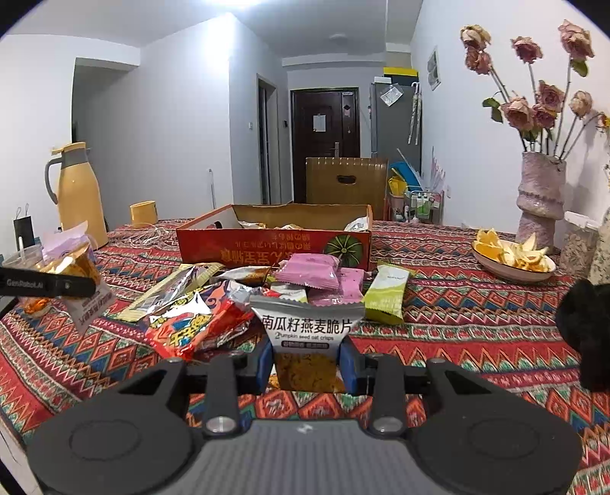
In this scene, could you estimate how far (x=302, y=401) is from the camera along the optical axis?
21.2cm

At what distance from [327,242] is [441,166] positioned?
78.63 inches

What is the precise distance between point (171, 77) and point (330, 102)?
2718mm

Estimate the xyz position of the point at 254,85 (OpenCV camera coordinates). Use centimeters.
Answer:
(-67.1, -242.3, 299.7)

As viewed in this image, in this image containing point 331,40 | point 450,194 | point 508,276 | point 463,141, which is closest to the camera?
point 508,276

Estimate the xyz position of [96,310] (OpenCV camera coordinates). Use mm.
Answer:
(-208, 35, 222)

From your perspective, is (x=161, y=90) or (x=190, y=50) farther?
(x=161, y=90)

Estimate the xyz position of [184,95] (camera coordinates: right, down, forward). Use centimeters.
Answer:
(-137.8, -203.0, 250.9)

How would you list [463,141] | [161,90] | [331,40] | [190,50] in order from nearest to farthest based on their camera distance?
[463,141] < [190,50] < [161,90] < [331,40]

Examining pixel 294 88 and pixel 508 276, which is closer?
pixel 508 276

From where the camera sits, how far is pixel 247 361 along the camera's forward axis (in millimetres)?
103

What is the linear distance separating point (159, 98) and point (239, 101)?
101.5cm

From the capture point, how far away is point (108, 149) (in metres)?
2.953

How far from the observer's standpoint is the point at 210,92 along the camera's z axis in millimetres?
2464

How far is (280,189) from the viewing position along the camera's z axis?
4440mm

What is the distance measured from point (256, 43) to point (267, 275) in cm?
399.7

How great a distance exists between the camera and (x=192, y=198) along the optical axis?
3004mm

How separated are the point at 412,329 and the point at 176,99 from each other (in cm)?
345.3

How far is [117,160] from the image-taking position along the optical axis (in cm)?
299.5

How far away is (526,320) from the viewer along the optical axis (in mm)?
282

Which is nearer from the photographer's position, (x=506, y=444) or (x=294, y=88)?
(x=506, y=444)

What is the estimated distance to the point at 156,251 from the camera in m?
0.580

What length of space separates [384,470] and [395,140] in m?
3.247
